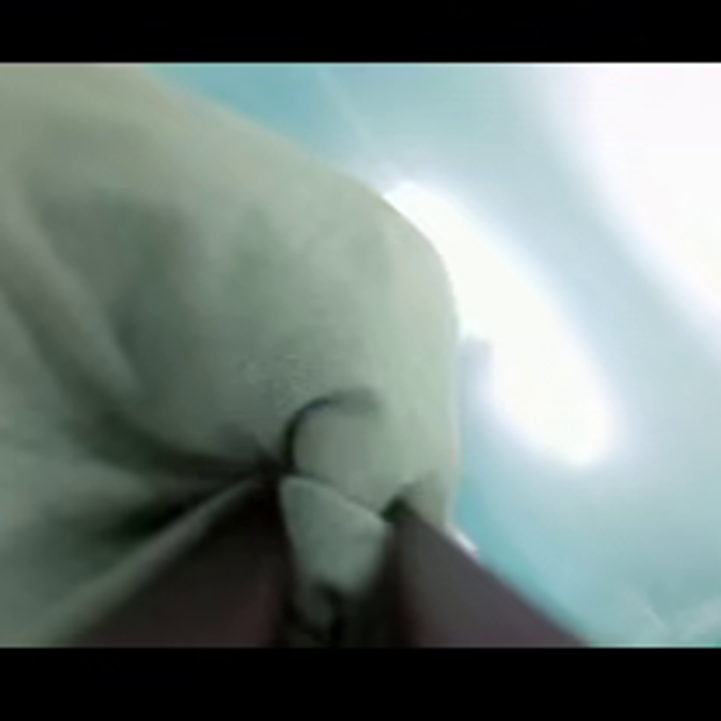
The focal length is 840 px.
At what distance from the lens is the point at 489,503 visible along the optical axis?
45.5 cm

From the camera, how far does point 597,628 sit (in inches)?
18.28

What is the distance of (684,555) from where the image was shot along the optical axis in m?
0.50

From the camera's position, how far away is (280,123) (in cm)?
45.7

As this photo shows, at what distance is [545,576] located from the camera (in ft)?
1.50

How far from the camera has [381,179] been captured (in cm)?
47.6

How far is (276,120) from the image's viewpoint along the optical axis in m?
0.46

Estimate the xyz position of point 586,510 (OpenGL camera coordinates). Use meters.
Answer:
(0.129, -0.086, -0.480)

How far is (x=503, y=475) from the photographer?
463 mm

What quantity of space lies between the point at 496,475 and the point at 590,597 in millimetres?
87

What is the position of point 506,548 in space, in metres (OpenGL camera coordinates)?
(0.079, -0.102, -0.453)

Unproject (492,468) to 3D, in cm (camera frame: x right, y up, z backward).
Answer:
(7.3, -5.9, -46.1)

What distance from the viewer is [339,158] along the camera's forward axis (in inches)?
18.41
